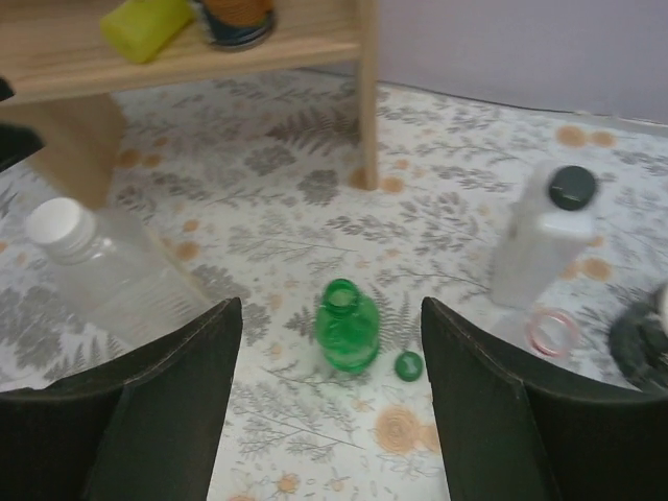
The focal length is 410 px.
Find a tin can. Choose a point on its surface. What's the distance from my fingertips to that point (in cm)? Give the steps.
Where the fingertips would meet: pixel (330, 308), depth: about 14.9 cm
Tin can: pixel (235, 25), depth: about 34.8 cm
Forward = object depth - fingertip depth = 34.8 - 14.9 = 19.9 cm
Right of the fingertips: about -8.3 cm
Down from the fingertips: about -21.5 cm
Straight-line distance = sqrt(forward^2 + right^2 + down^2) = sqrt(19.9^2 + (-8.3)^2 + (-21.5)^2) = 30.4 cm
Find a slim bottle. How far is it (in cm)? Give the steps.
Pixel: (347, 323)
Opposite edges: (315, 324), (378, 327)
Span in pixels = sqrt((378 - 315)^2 + (327 - 324)^2) = 63 px
Actual span: about 5.4 cm
Distance from the camera = focal length * actual span / span in pixels = 410 * 5.4 / 63 = 35.1 cm
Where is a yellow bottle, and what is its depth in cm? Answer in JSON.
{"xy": [140, 26], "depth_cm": 35.2}
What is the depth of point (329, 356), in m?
0.387
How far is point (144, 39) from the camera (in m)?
0.355
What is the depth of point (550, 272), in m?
0.367
